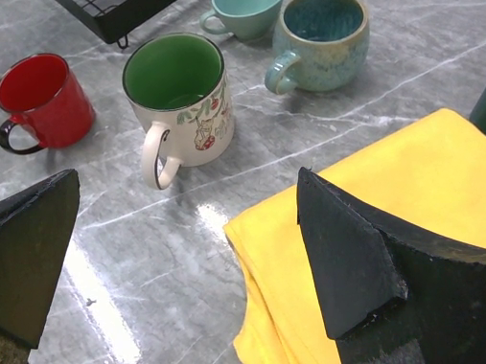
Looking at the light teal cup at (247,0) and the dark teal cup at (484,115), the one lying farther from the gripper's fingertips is the light teal cup.
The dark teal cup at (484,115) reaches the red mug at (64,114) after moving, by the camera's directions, 43.0 centimetres to the left, 0.4 centimetres up and 6.9 centimetres forward.
